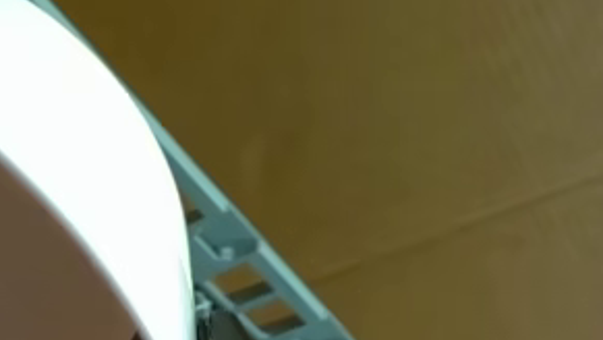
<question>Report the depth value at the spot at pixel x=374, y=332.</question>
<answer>Looks like 20.9 inches.</answer>
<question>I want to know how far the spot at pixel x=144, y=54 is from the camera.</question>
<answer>I'd say 16.9 inches.</answer>
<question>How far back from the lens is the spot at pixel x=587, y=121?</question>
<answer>Estimated at 17.2 inches.</answer>
